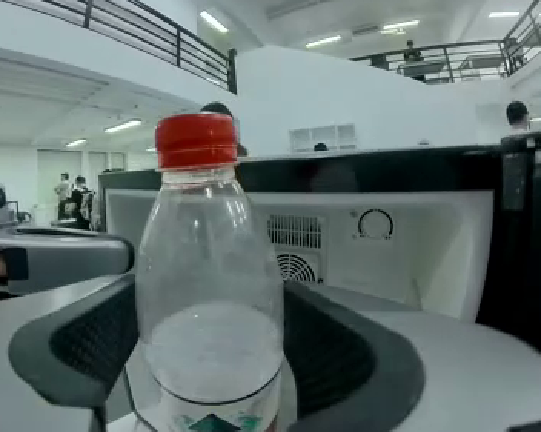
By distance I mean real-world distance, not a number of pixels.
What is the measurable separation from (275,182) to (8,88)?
13.055 ft

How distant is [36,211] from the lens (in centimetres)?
430.5

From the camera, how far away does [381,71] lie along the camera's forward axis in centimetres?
319.8

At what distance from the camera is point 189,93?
2.870 metres

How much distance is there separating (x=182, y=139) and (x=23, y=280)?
142 mm

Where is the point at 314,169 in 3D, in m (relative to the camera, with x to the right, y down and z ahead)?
(0.028, -0.028, 0.145)

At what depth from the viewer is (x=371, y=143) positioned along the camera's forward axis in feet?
11.158

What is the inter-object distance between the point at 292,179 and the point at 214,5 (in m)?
5.501

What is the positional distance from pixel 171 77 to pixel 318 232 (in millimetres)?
3117

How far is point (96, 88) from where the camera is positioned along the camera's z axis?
2277 mm

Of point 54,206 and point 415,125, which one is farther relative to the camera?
point 54,206

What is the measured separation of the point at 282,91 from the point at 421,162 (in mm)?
4156

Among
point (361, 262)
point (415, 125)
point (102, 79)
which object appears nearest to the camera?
point (361, 262)

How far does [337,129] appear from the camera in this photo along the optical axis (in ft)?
11.529

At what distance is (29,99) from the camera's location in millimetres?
1955

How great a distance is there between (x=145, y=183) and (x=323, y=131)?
12.220 ft

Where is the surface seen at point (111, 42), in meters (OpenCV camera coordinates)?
(-1.589, -1.792, 1.600)

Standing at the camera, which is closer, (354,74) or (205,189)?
(205,189)

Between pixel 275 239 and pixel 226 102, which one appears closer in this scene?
pixel 275 239

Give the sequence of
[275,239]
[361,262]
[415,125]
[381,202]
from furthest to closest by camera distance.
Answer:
[415,125]
[275,239]
[361,262]
[381,202]

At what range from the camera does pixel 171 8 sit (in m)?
2.635

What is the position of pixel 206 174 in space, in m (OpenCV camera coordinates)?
(-0.022, -0.014, 0.077)

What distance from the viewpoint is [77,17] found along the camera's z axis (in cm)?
132.0
